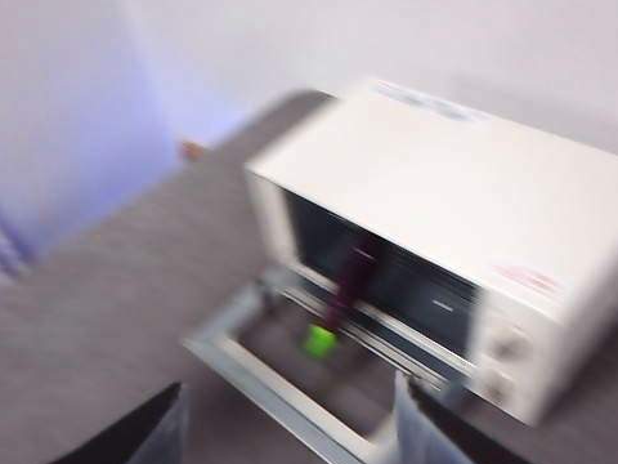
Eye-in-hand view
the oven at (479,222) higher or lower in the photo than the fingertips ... Higher.
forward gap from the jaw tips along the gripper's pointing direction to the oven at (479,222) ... 383 mm.
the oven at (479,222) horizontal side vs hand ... Right.
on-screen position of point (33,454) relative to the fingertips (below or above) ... Below.
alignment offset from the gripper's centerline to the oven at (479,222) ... Right 163 mm and down 63 mm.
